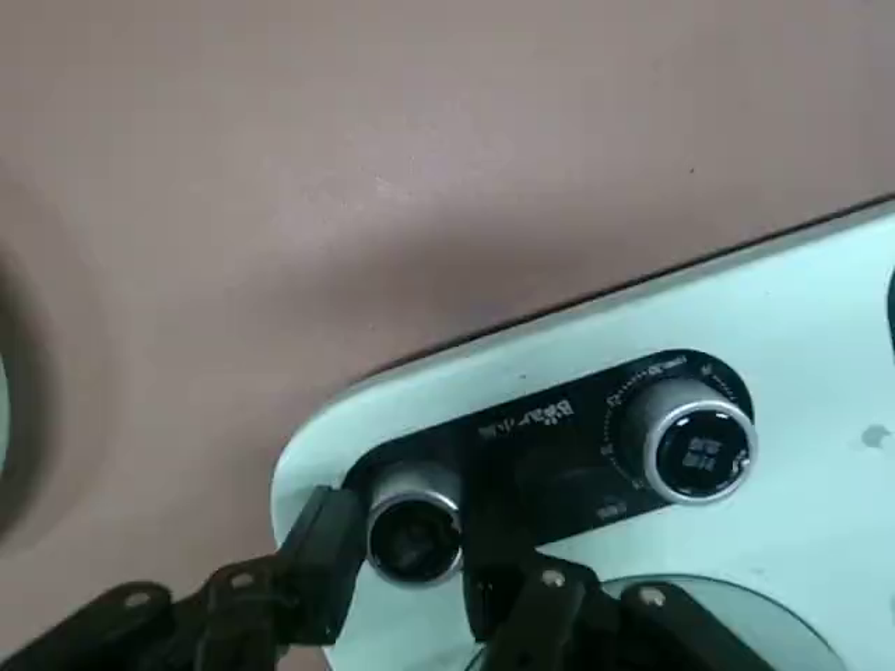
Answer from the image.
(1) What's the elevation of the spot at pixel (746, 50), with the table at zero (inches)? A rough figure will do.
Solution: 0
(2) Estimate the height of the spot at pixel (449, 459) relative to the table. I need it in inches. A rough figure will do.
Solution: 2
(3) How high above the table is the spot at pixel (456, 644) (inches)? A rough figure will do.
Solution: 2
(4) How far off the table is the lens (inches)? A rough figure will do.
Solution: 9
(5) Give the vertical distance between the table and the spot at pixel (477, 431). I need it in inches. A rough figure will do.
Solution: 2
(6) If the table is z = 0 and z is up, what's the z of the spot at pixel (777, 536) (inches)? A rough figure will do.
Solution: 2
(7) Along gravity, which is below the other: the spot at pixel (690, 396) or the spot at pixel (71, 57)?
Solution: spot at pixel (71, 57)
